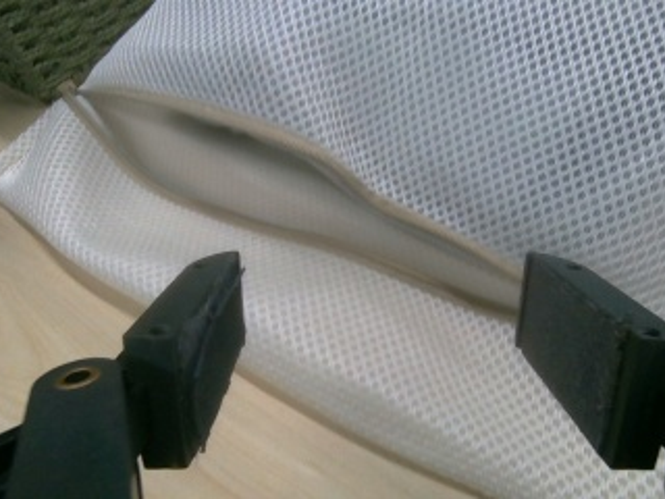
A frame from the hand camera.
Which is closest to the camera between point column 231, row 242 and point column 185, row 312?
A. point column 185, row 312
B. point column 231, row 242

A

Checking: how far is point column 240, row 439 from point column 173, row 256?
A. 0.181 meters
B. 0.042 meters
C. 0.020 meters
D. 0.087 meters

D

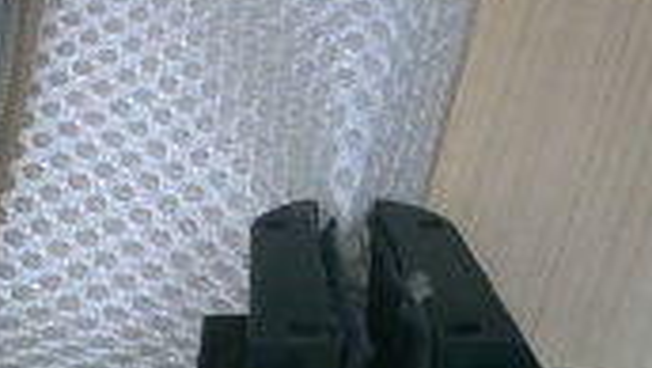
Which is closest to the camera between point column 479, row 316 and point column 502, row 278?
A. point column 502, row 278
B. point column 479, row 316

B

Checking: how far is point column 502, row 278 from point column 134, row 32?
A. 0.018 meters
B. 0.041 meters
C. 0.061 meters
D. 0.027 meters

C

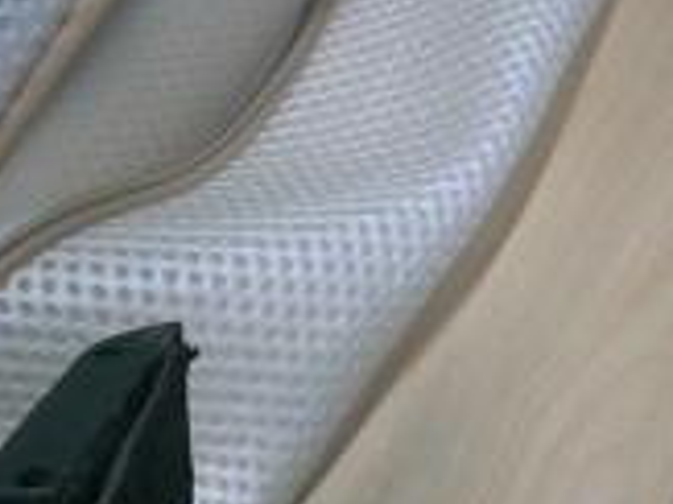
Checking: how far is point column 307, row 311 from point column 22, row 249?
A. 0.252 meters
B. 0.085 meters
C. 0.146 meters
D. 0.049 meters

D

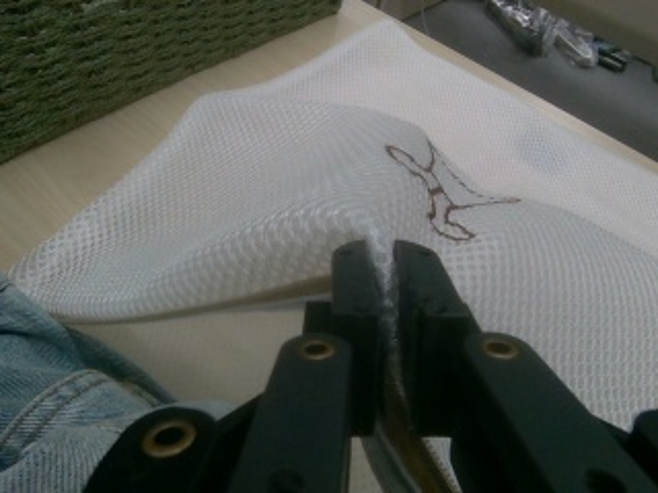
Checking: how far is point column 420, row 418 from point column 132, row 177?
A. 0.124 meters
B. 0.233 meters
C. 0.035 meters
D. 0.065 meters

B

